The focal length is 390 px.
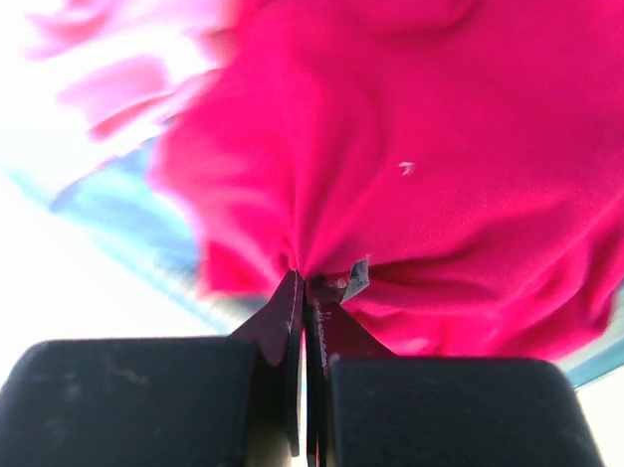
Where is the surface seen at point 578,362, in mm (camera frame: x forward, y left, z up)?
(226, -156, -76)

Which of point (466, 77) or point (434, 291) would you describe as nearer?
point (466, 77)

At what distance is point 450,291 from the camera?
0.174m

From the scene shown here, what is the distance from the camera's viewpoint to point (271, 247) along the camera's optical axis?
18.4cm

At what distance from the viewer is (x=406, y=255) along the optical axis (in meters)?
0.171

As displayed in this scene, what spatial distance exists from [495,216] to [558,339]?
0.086 meters

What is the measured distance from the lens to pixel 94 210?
0.221 meters

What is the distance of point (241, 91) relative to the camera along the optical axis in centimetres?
16.6

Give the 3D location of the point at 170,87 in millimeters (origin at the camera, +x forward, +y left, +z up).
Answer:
(181, 66, 68)

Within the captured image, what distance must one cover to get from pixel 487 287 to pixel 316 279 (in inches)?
3.20

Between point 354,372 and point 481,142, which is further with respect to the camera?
point 481,142

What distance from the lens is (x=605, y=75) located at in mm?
135

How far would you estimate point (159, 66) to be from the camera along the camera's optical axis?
17.9cm

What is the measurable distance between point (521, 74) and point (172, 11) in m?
0.141

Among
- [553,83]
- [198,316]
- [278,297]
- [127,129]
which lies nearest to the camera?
[278,297]

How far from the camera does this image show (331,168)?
15.6 centimetres

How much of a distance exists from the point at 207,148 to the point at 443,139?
0.334ft

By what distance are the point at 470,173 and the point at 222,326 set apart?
160 mm

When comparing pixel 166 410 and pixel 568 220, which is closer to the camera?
pixel 166 410

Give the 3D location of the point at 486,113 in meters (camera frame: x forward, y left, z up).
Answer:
(0.148, -0.067, 0.046)

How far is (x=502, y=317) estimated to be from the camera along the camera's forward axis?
190 mm

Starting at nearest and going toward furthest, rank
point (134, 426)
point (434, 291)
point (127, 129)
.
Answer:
point (134, 426)
point (434, 291)
point (127, 129)
